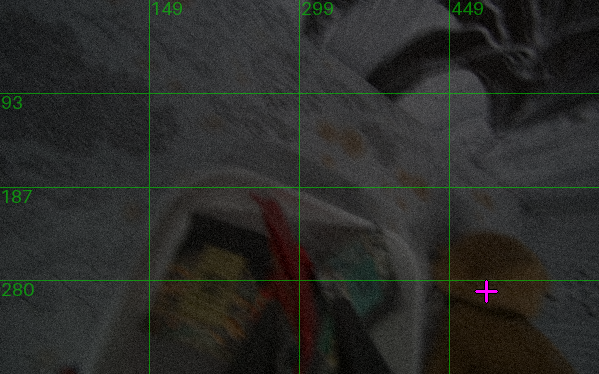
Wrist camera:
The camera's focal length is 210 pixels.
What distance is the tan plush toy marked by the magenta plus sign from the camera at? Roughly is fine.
Seen from the camera, the tan plush toy marked by the magenta plus sign lies at a depth of 10 inches.
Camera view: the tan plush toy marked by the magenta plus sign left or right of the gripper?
In the photo, the tan plush toy marked by the magenta plus sign is found to the right of the gripper.
